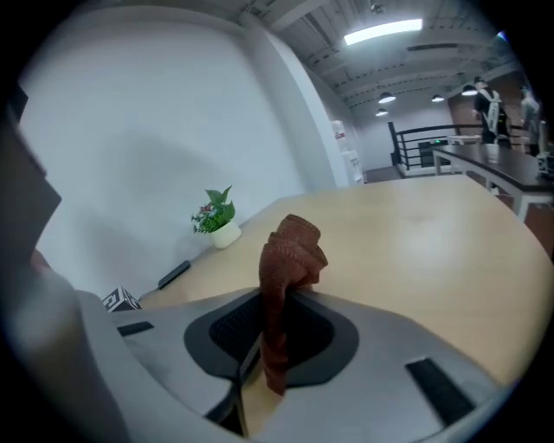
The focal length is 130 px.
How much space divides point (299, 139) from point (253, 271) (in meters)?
1.182

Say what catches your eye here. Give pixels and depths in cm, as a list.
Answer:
- cloth (292, 251): 9.8 cm

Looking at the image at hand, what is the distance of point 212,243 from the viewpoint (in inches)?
22.23

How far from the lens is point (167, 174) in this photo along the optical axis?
0.436 meters

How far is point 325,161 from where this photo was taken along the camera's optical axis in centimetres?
106.2

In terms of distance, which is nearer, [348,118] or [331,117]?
[331,117]

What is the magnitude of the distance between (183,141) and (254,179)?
1.413ft

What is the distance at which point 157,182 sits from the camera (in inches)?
16.10

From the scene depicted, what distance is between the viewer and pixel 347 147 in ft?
5.132

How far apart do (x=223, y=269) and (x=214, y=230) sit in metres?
0.180

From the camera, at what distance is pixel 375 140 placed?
11.160ft

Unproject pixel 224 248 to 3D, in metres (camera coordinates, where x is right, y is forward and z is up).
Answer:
(-0.200, 0.473, -0.108)

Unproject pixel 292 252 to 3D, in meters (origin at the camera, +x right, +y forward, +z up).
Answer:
(0.011, 0.098, -0.024)

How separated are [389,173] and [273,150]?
3789mm

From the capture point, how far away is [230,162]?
0.656 m

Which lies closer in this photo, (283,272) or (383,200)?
(283,272)

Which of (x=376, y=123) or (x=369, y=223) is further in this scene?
(x=376, y=123)

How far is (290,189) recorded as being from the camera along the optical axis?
101.2cm
